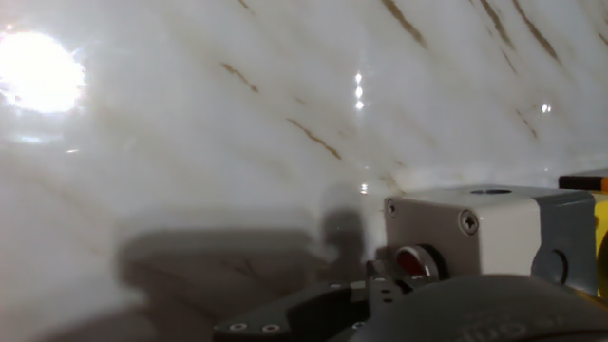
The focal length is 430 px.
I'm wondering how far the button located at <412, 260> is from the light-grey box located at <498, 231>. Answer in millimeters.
44 mm
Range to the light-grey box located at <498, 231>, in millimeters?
198 mm
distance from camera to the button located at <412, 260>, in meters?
0.219 m
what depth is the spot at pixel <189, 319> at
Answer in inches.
8.5 in
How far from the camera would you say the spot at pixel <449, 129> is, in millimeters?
280 mm
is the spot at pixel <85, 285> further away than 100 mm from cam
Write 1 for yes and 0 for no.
1
